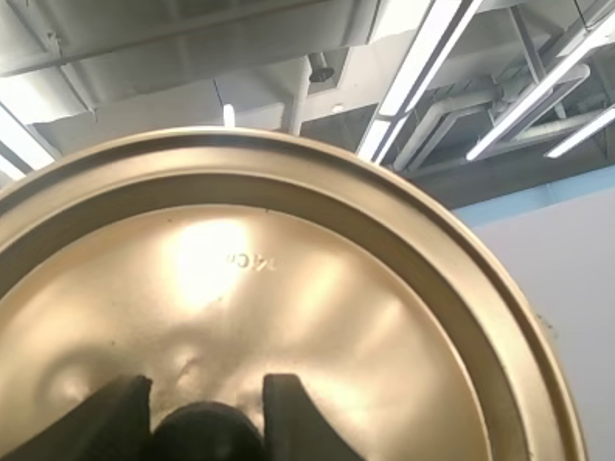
How far does the spot at pixel <421, 17> sit from the spot at pixel <120, 30> in m? Answer: 1.2
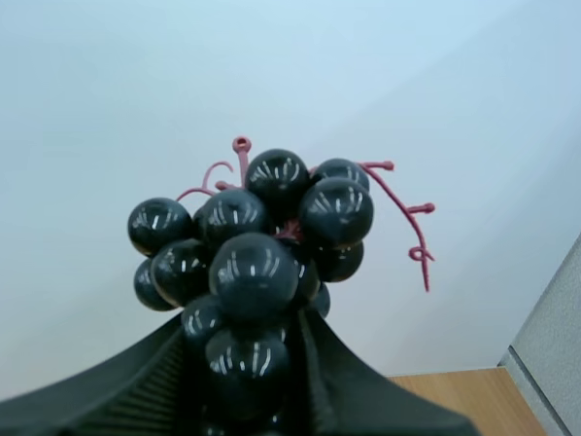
How far does the spot at pixel <56, 48> sit from the spot at pixel <436, 23> in m? Answer: 0.3
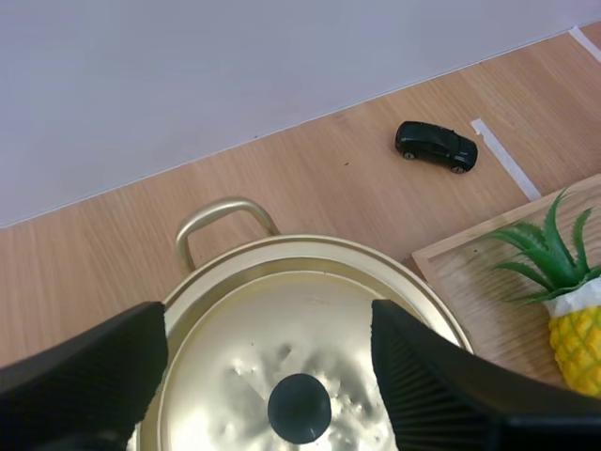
How far does the small black toy car @ <437, 147> sit from the dented golden lid @ <236, 375> in m? Answer: 0.2
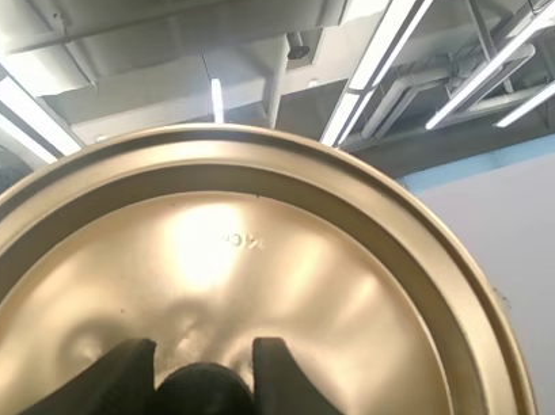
How far does the spot at pixel <489, 15> sit from the spot at pixel <227, 286> in m? Answer: 5.3
